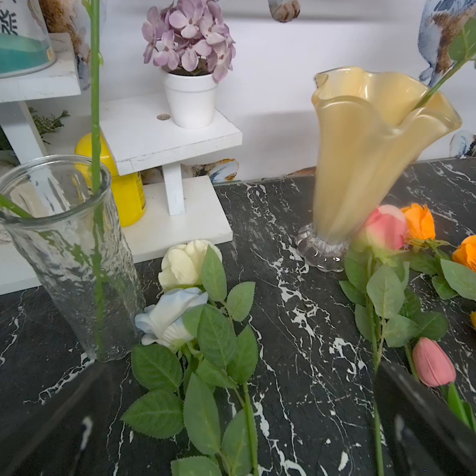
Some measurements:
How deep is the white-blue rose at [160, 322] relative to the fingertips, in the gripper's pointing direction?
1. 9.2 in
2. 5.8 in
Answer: 2
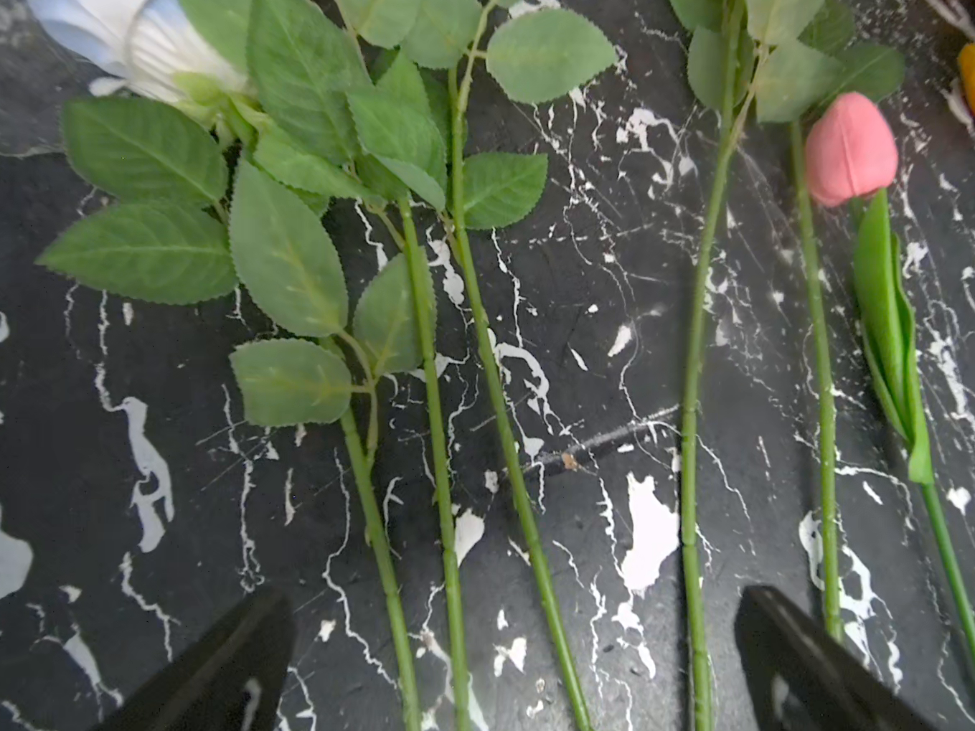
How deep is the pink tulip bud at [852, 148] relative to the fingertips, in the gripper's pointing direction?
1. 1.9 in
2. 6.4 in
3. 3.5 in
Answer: 2
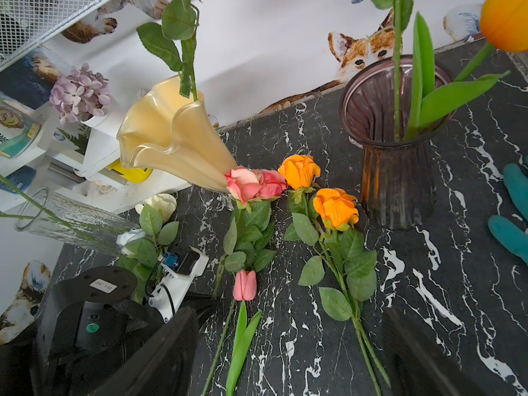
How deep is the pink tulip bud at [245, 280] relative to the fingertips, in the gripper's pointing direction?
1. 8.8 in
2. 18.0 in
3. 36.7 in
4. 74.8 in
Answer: 1
